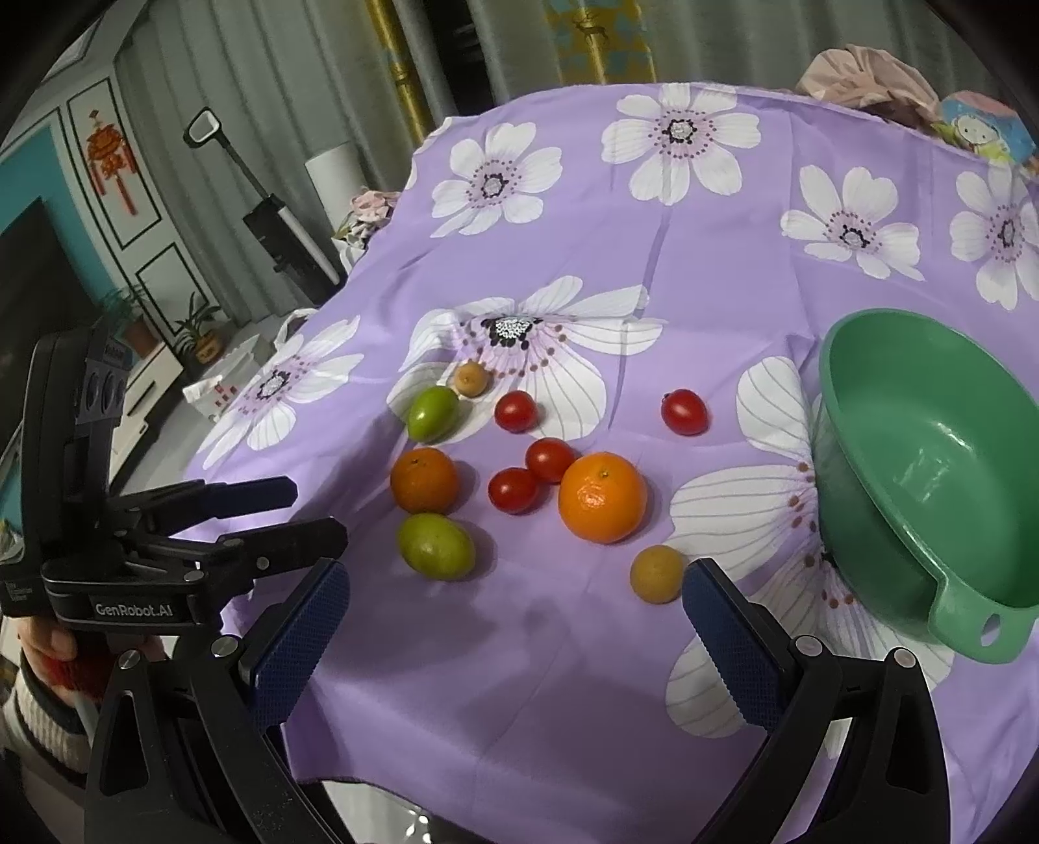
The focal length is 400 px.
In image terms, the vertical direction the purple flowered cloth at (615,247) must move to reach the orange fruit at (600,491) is down.
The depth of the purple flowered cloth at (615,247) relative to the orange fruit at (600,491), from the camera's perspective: farther.
